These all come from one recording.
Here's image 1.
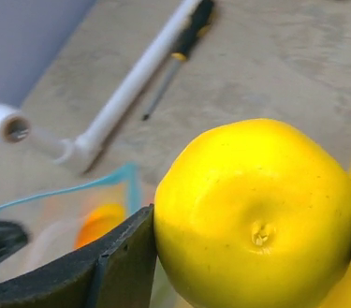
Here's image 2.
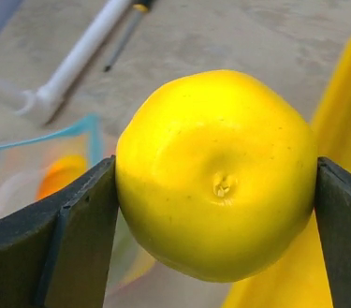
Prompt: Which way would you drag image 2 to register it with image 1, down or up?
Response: down

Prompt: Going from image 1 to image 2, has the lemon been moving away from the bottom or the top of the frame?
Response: the bottom

